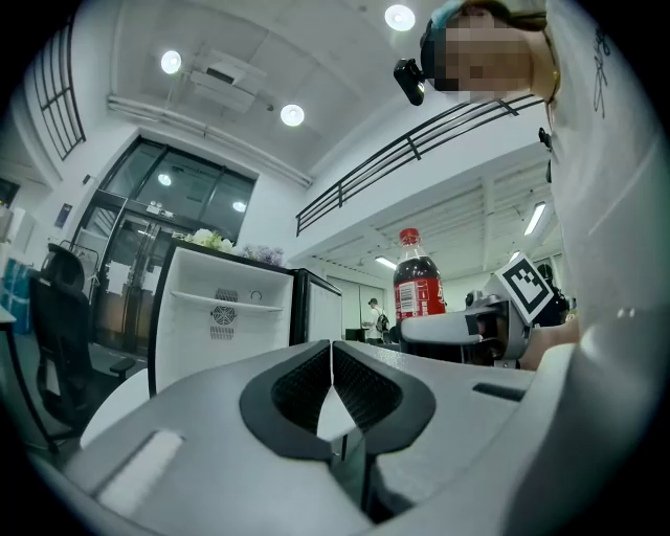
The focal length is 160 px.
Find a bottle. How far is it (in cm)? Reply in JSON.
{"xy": [419, 285], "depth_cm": 17.4}
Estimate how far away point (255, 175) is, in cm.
359.3
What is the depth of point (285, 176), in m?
4.018
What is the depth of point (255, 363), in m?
0.072
